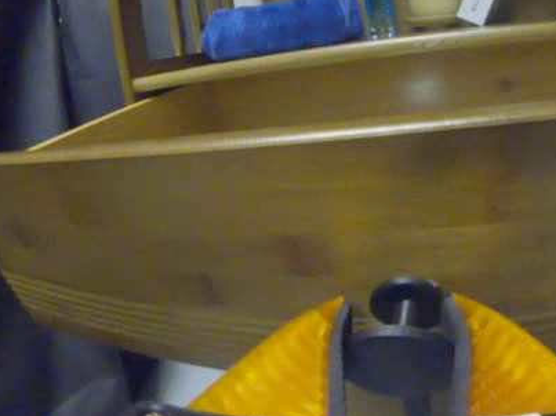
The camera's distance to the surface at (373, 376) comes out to 12.5 centimetres.
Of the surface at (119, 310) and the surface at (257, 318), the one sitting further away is the surface at (119, 310).
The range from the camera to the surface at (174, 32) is 47.1 centimetres.
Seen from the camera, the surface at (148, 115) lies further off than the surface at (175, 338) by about 17.6 centimetres.
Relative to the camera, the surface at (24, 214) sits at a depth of 20.5 centimetres.
